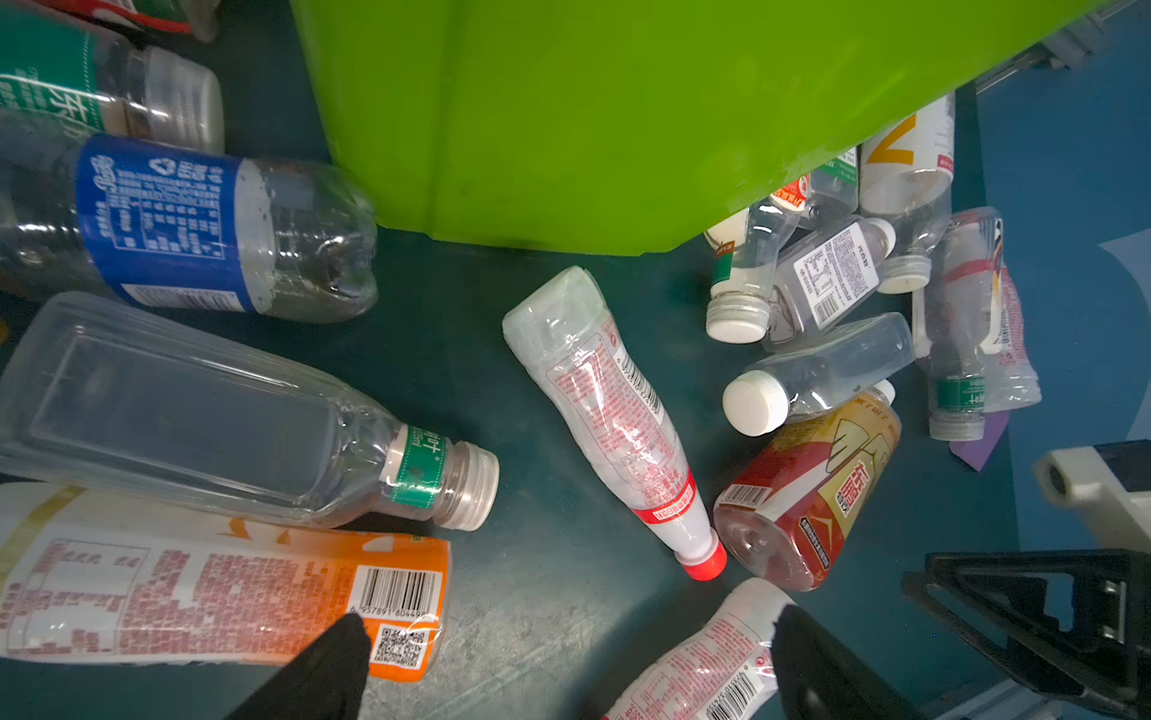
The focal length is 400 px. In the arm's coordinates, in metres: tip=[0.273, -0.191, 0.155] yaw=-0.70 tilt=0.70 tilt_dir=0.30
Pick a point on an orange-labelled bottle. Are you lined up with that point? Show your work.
Orange-labelled bottle: at (217, 585)
Where the gripper would land if lowered straight down: (466, 531)
Gap right in the picture ≈ -0.089 m
Gap up in the picture ≈ -0.004 m
Picture right, in the arm's axes = (cos(yaw), sin(yaw)) = (cos(-0.70), sin(-0.70)) = (0.765, -0.644)
Picture up, in the arm's axes = (-sin(yaw), cos(yaw)) = (0.644, 0.765)
Move = gap right · picture right + gap up · picture up = -0.089 · (0.765, -0.644) + (-0.004) · (0.644, 0.765) = (-0.071, 0.054) m
New position = tip + move = (0.273, -0.191) + (-0.071, 0.054) = (0.202, -0.137) m
Length of the move = √((-0.071)² + 0.054²) = 0.089 m
Lined up (within 0.02 m)? 0.089 ≥ 0.02, so no
